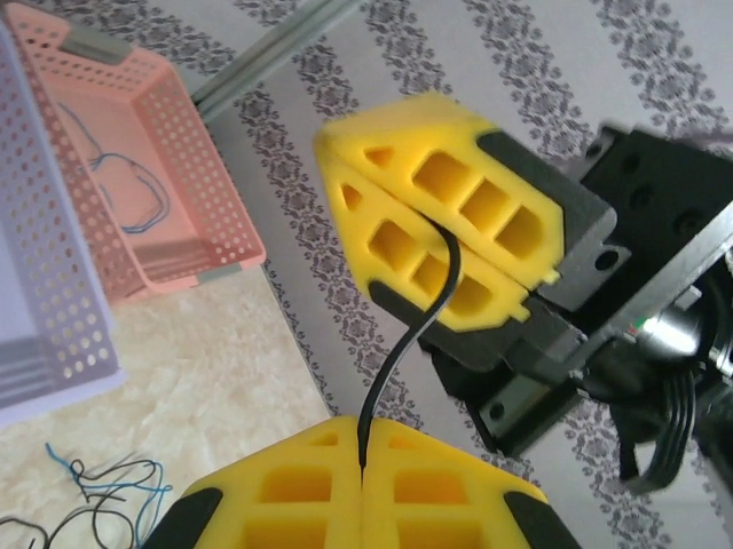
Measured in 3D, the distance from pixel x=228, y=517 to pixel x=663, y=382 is fourteen centimetres.
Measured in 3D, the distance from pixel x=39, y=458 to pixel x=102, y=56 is forty-three centimetres.
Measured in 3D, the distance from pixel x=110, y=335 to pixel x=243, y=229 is twenty-seven centimetres.
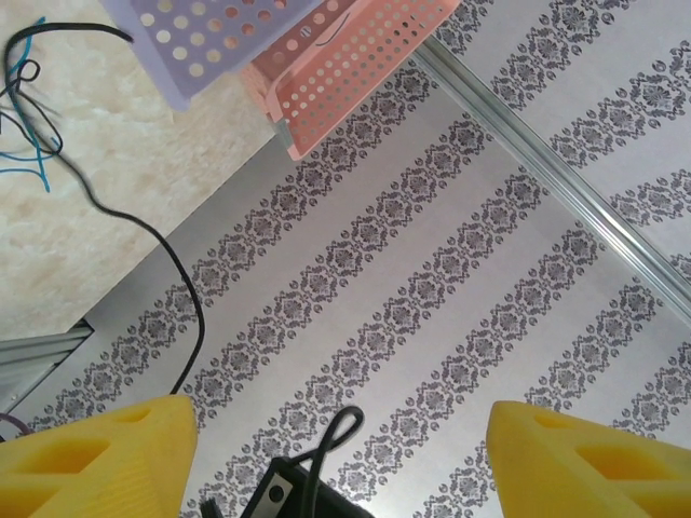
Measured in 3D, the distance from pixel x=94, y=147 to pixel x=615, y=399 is eighty-two centimetres.
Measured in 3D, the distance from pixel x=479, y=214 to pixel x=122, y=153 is fifty-five centimetres.
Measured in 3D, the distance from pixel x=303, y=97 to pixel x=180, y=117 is seventeen centimetres.
